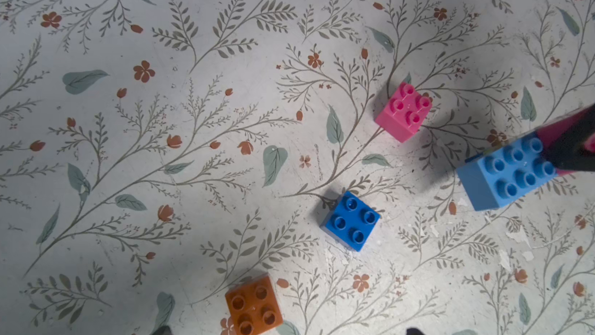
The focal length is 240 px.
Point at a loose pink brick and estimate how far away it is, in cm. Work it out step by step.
Pixel: (403, 111)
Opposite edges: (388, 100), (421, 125)
Span in the image = sqrt((421 - 388)**2 + (125 - 100)**2) = 41 px
Actual span ~ 3.2 cm
Depth = focal length * actual span / span in the image = 240 * 3.2 / 41 = 18.7 cm
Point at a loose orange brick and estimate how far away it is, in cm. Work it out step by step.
Pixel: (253, 308)
Opposite edges: (230, 318), (276, 299)
Span in the image = sqrt((276 - 230)**2 + (318 - 299)**2) = 50 px
Actual span ~ 3.2 cm
Depth = focal length * actual span / span in the image = 240 * 3.2 / 50 = 15.4 cm
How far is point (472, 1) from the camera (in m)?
0.244
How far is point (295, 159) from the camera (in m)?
0.201
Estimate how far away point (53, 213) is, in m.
0.175
